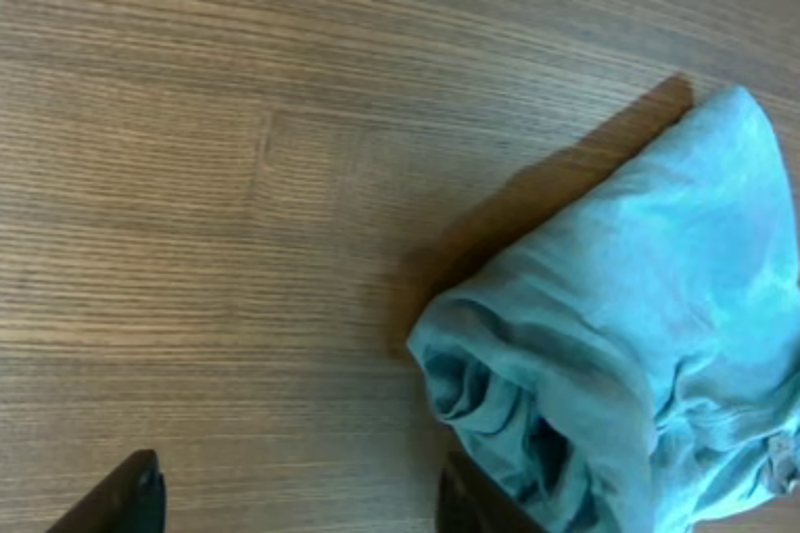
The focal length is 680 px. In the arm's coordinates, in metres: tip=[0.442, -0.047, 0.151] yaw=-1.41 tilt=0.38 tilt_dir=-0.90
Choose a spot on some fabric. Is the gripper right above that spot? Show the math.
Fabric: at (623, 354)
Where the gripper would land: (155, 219)
Offset right in the picture: about 0.181 m
Offset up in the picture: about -0.058 m
Picture right, in the arm's axes = (cos(yaw), sin(yaw)) = (cos(-1.41), sin(-1.41)) = (0.160, -0.987)
Picture up, in the arm's axes = (-sin(yaw), cos(yaw)) = (0.987, 0.160)
Move = offset right * picture right + offset up * picture up = 0.181 * (0.160, -0.987) + (-0.058) * (0.987, 0.160) = (-0.028, -0.188) m
New position = tip + move = (0.442, -0.047) + (-0.028, -0.188) = (0.414, -0.235) m
Distance to move = sqrt((-0.028)^2 + (-0.188)^2) = 0.190 m
Lined up (within 0.02 m)? 0.190 >= 0.02, so no
